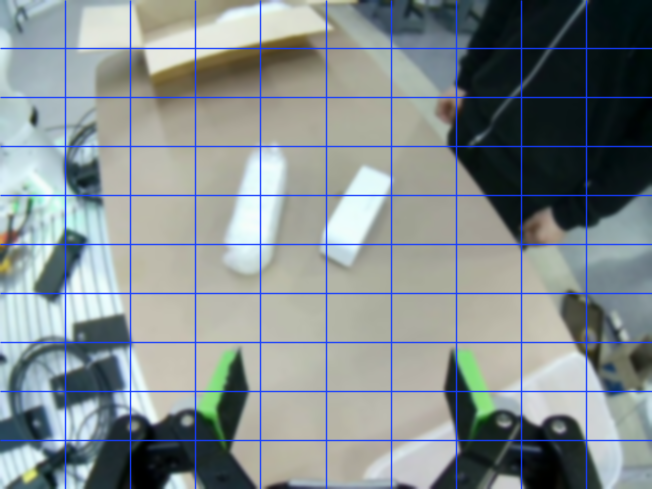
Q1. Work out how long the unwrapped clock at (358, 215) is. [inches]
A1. approx. 5.4 in

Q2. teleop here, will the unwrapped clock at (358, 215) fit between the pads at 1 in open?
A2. no

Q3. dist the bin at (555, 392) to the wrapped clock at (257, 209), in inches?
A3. approx. 18.8 in

